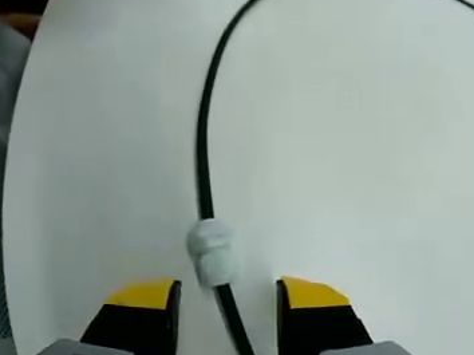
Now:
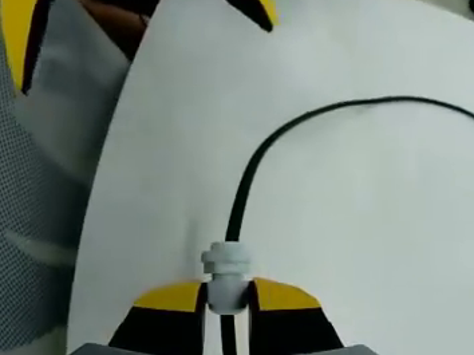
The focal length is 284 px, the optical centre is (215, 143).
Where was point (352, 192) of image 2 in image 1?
[301, 77]
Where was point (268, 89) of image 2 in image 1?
[173, 11]
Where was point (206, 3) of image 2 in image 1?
out of view
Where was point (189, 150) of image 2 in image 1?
[96, 94]
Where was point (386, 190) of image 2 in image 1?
[343, 67]
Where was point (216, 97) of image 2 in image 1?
[118, 36]
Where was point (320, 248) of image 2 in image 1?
[282, 150]
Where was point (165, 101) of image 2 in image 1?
[67, 59]
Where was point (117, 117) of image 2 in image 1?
[22, 93]
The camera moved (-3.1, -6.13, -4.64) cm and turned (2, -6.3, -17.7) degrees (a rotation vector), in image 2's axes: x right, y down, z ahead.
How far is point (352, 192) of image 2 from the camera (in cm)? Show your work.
Match in image 1: (301, 77)
Lens distortion: too large to triangulate
Estimated depth ≈ 23.5 cm
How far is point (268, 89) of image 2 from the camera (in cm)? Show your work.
Match in image 1: (173, 11)
Lens distortion: too large to triangulate
Estimated depth ≈ 30.2 cm
